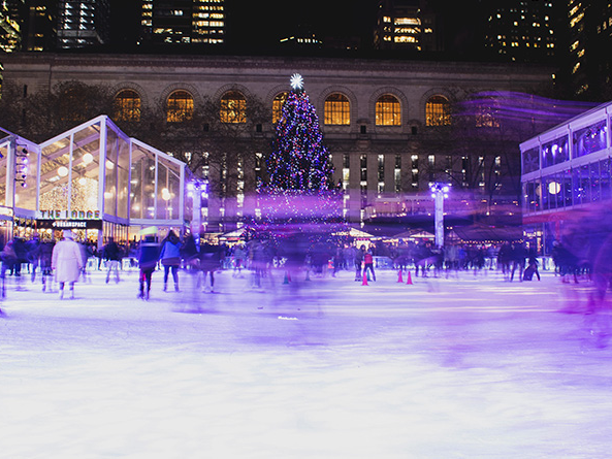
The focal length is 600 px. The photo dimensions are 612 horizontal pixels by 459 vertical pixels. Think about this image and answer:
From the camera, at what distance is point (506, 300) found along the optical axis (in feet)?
43.3

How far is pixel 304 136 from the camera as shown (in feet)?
112

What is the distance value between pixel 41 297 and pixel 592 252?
11463mm

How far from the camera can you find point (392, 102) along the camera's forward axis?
6883cm

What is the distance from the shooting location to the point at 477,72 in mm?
68091

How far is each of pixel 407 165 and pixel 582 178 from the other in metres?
35.4

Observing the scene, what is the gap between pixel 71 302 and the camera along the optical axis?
12.2 meters

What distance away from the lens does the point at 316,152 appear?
34.2 metres

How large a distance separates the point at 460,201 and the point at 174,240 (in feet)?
157

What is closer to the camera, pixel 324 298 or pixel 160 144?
pixel 324 298

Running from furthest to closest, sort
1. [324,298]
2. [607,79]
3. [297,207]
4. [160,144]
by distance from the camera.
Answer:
[607,79] → [160,144] → [297,207] → [324,298]

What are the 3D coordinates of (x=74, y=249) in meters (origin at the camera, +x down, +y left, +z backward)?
(0.42, 4.92, -12.83)

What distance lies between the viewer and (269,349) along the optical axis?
6.57 metres

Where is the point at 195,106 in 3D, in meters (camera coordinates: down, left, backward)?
(-13.43, 12.06, -65.73)

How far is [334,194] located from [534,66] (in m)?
45.4

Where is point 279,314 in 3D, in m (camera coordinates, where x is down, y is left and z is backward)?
(1.48, 0.47, -10.52)

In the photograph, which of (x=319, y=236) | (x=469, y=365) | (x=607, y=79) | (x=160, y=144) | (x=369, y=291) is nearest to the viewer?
(x=469, y=365)

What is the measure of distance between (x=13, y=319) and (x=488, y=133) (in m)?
44.5

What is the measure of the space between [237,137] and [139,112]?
949 cm

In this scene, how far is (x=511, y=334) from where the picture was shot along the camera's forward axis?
306 inches

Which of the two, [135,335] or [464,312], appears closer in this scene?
[135,335]

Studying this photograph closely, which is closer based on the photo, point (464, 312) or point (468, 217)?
point (464, 312)

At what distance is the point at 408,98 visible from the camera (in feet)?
225
